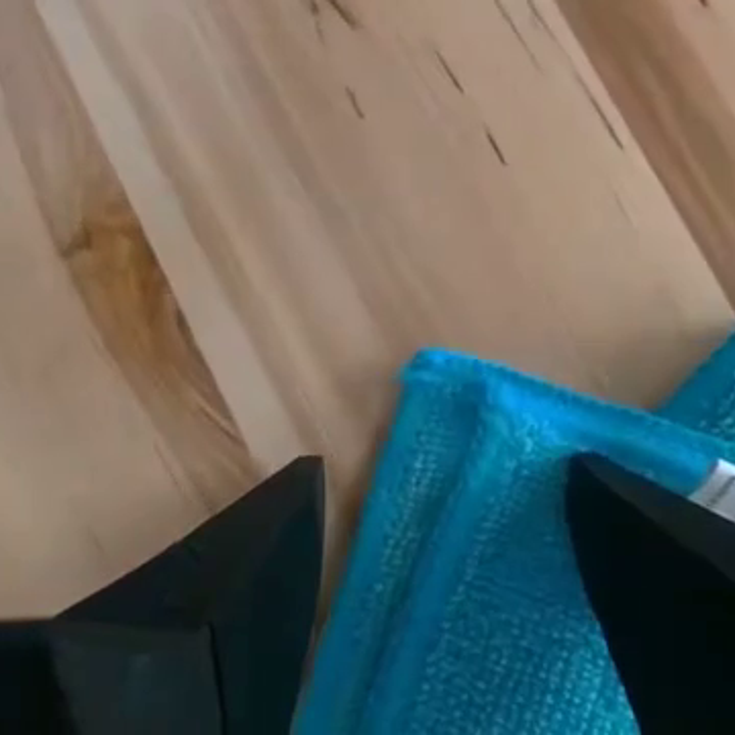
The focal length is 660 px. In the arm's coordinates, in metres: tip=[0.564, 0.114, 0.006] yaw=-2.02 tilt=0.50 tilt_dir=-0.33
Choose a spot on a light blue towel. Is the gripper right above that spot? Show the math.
Light blue towel: at (523, 562)
Where the gripper would land: (450, 482)
Gap right in the picture ≈ 0.011 m
Gap up in the picture ≈ -0.012 m
Picture right, in the arm's axes = (cos(yaw), sin(yaw)) = (cos(-2.02), sin(-2.02)) = (-0.434, -0.901)
Picture up, in the arm's axes = (-sin(yaw), cos(yaw)) = (0.901, -0.434)
Move = gap right × picture right + gap up × picture up = 0.011 × (-0.434, -0.901) + (-0.012) × (0.901, -0.434) = (-0.016, -0.005) m
Goal = tip + move = (0.564, 0.114) + (-0.016, -0.005) = (0.548, 0.109) m
Distance to move = √((-0.016)² + (-0.005)²) = 0.017 m
Lined up (within 0.02 m)? 0.017 < 0.02, so yes
